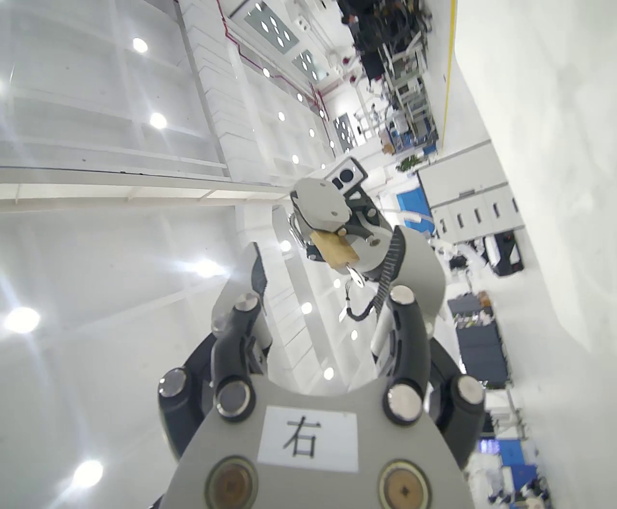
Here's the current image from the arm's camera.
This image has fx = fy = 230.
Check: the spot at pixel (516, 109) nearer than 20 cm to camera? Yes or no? no
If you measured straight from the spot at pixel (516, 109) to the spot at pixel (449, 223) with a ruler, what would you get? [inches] My estimate is 75.1 in.
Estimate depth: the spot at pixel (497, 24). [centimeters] Close to 25.1 cm.
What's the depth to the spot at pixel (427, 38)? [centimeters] Looks like 349.4 cm.
